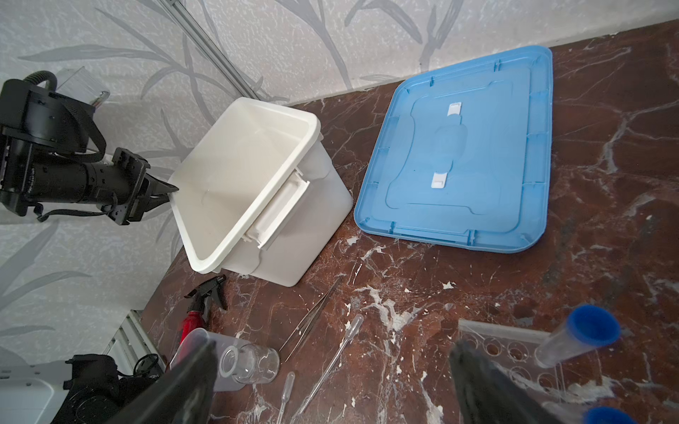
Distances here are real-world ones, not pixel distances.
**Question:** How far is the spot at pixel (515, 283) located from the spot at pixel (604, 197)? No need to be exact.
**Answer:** 13 cm

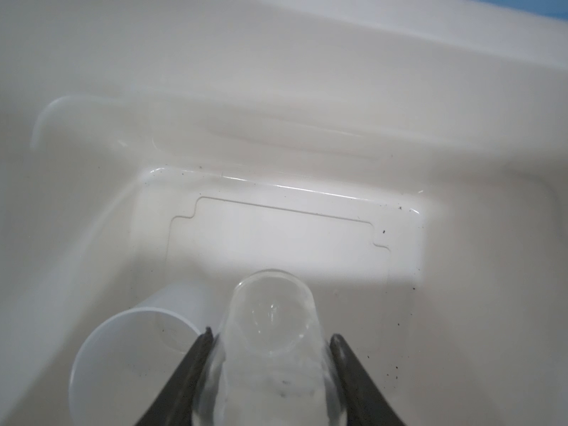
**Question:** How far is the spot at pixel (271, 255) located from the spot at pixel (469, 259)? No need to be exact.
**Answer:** 16 cm

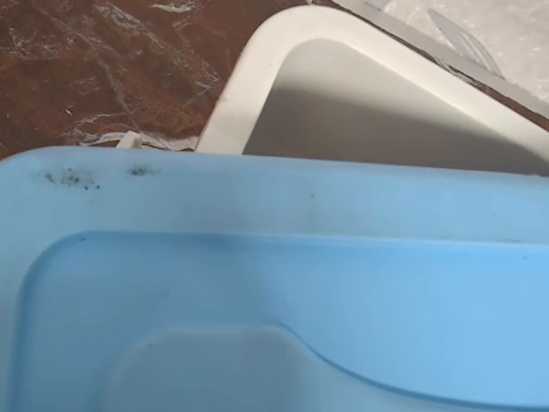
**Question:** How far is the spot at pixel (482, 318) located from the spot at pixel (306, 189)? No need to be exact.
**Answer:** 6 cm

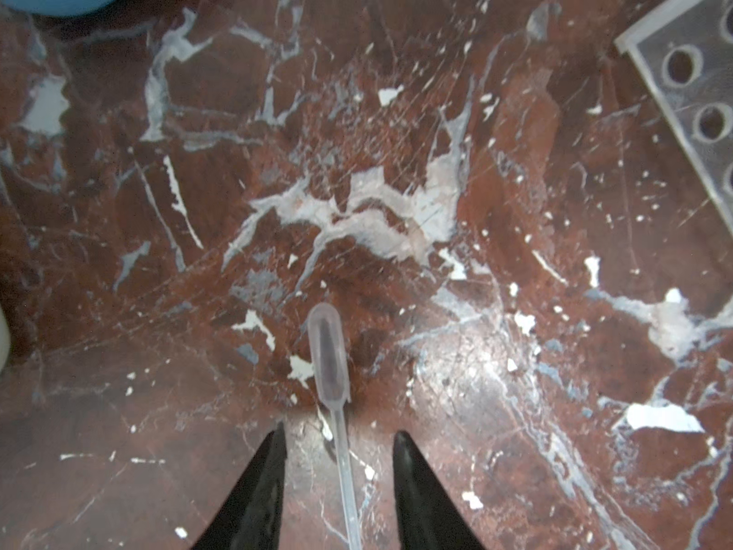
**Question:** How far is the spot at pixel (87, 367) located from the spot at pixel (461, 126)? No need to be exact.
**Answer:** 16 cm

